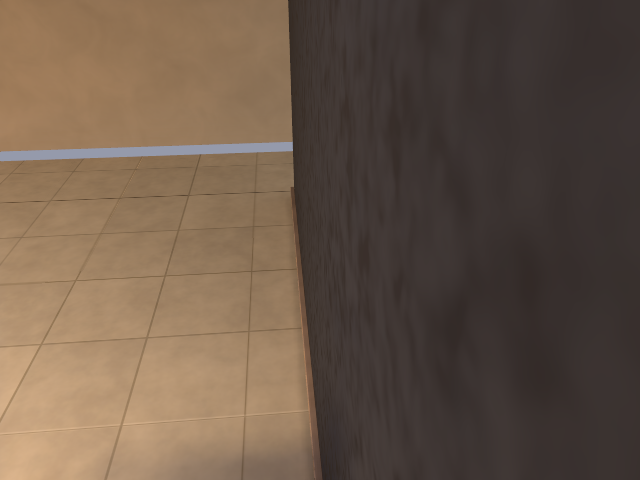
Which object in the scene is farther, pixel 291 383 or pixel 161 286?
pixel 161 286

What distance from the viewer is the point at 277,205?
10.973ft

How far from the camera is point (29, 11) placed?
357.8 centimetres

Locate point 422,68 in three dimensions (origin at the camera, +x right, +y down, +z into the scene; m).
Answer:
(0.066, -0.111, 0.310)

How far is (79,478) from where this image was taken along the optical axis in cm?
169.6

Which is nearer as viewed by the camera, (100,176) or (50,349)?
(50,349)

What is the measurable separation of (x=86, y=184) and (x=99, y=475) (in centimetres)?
248.0

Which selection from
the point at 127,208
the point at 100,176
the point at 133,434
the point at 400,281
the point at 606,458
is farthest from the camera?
the point at 100,176

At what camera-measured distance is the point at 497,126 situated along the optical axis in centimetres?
20.8

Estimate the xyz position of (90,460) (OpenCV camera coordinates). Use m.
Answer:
(-0.837, 0.804, 1.753)

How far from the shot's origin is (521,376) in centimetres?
19.7

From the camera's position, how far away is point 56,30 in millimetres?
3663

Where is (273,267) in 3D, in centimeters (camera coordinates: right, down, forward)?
(-26.5, 15.7, 274.0)

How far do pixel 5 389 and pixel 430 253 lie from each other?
229.0cm

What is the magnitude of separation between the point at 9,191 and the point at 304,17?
10.060 feet

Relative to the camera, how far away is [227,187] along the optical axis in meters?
3.573

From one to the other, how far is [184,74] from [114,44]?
1.822ft

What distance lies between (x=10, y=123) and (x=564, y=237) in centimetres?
478.1

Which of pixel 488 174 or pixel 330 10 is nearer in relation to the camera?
pixel 488 174

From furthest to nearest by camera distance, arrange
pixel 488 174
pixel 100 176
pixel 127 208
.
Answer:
1. pixel 100 176
2. pixel 127 208
3. pixel 488 174

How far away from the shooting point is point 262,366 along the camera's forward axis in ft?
6.976

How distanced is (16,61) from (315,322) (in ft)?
11.777

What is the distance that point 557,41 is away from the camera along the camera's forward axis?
0.528 feet
